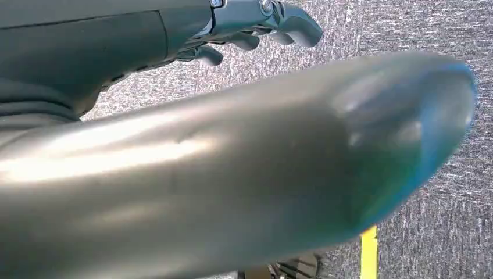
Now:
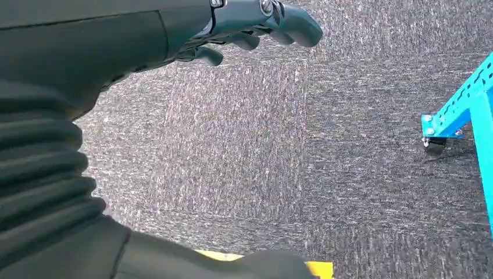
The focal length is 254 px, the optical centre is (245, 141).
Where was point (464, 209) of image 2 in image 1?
out of view
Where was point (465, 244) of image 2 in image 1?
out of view
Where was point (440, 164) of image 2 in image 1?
out of view
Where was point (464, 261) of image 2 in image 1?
out of view
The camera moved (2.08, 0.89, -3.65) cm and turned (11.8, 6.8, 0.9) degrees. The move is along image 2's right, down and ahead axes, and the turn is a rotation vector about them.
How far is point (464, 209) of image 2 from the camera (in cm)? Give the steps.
In image 1: out of view, so can't triangulate
Depth by eye ~ 42.4 cm
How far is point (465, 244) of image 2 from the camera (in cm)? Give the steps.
In image 1: out of view, so can't triangulate
Depth by eye ~ 40.4 cm
